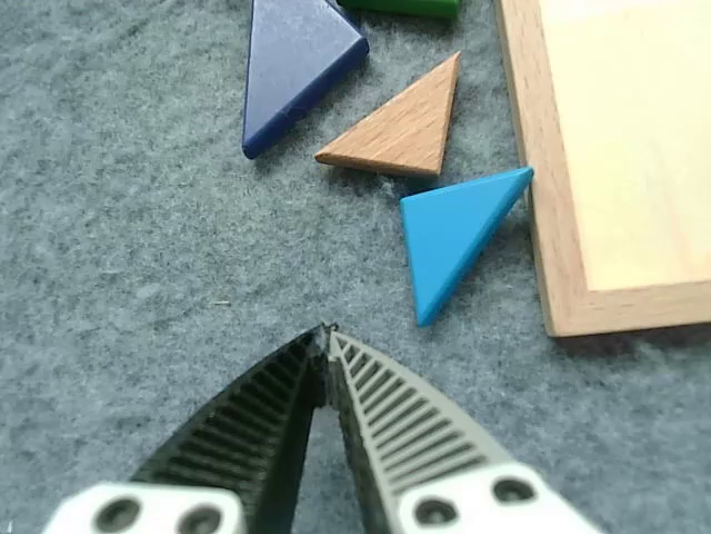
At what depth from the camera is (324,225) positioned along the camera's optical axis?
142mm

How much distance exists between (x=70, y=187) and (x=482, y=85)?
127mm

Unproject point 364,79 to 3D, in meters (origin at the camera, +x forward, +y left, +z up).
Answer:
(0.145, -0.003, 0.054)

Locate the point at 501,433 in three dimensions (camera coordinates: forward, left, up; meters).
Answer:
(0.129, -0.037, -0.042)

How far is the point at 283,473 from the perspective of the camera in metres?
0.092

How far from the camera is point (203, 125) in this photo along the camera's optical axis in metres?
0.151

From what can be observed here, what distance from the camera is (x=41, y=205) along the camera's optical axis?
0.156 meters

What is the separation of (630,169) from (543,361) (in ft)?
0.175

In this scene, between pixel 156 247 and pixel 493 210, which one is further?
pixel 156 247

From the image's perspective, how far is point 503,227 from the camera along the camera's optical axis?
0.439 ft

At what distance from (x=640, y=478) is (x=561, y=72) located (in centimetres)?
10.5

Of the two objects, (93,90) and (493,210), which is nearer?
(493,210)

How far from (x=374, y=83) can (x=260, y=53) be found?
3.3 centimetres

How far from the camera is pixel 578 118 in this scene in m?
0.132

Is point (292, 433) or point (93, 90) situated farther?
point (93, 90)

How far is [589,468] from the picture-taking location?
12.5 centimetres

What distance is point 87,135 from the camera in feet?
0.513

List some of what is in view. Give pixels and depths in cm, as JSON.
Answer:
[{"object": "plain wood triangle", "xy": [404, 127], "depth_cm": 13.2}, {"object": "dark blue triangle", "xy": [292, 61], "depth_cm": 13.9}, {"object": "light blue triangle", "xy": [450, 234], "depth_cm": 12.7}]
